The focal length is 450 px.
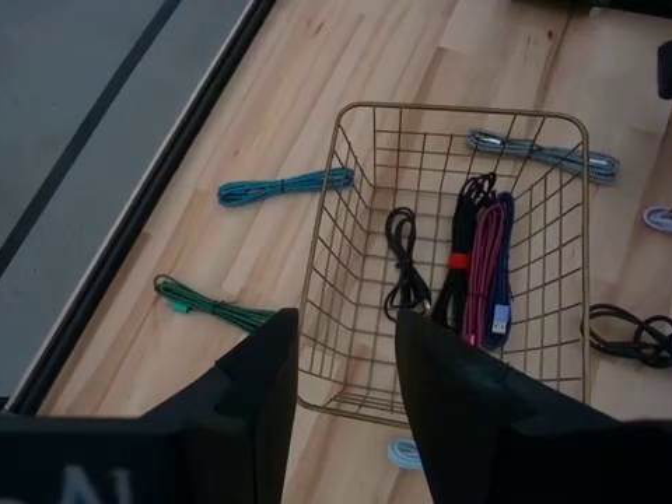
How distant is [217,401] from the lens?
6.2cm

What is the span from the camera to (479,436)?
67 mm

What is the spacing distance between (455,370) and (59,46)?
7.642 ft

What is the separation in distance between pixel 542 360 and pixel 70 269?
4.980 feet

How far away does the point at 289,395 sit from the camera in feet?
0.281

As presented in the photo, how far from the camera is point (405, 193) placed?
21.09 inches

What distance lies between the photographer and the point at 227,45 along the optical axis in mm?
625

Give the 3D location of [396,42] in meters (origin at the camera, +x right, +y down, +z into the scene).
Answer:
(0.081, -0.279, 0.610)

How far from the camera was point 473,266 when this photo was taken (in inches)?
18.67

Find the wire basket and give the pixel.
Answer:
[331, 300]

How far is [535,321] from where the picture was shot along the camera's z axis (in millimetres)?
471

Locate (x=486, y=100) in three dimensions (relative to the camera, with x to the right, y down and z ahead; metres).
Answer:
(0.184, -0.186, 0.565)

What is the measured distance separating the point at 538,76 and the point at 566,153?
114 millimetres

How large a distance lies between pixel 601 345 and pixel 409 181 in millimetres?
260

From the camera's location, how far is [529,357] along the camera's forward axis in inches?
18.13

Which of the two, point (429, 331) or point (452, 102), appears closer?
point (429, 331)

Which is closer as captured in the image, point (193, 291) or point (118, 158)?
point (193, 291)

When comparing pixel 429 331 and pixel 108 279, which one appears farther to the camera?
pixel 108 279
